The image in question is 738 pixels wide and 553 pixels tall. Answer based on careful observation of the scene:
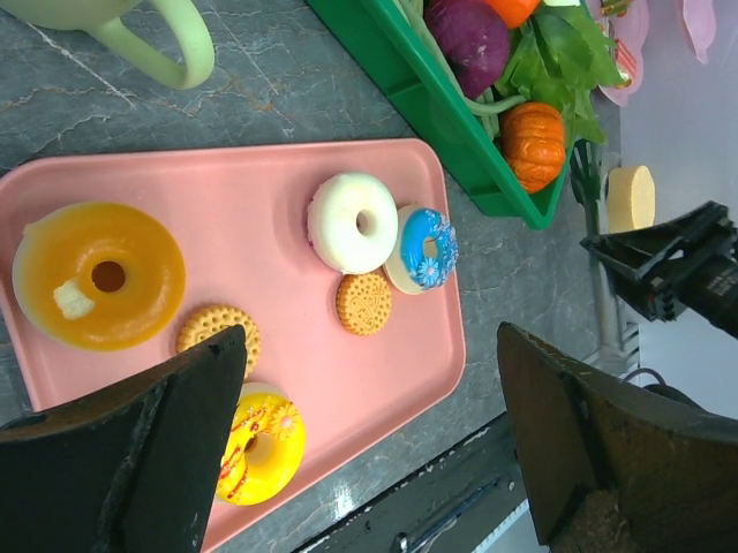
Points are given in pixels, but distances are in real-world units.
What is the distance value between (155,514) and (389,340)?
27.6cm

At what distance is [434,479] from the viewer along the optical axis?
0.41 m

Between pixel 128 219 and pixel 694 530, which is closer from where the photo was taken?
pixel 694 530

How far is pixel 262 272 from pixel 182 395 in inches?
7.31

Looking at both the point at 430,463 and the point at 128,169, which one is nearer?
the point at 128,169

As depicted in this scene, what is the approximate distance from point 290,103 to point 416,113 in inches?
4.14

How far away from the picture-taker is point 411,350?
0.38 metres

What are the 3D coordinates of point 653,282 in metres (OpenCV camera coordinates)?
(0.261, 0.005, 0.422)

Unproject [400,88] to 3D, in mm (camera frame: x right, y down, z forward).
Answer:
(18, -140, 331)

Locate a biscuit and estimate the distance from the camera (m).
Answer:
[362,302], 0.326 m

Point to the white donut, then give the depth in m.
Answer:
(351, 221), 0.291 m

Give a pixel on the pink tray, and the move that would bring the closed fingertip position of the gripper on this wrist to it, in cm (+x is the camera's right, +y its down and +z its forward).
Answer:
(173,196), offset (-10.8, -6.4, 9.5)

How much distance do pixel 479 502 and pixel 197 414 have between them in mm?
420

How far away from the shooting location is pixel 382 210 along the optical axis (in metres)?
0.31

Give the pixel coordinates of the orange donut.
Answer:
[97, 277]

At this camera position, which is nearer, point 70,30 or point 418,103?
point 70,30

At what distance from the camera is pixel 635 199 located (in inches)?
25.19

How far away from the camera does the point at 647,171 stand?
0.67 m

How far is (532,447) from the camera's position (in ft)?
0.38

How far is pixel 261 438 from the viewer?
26.3 centimetres

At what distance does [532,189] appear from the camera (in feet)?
1.33
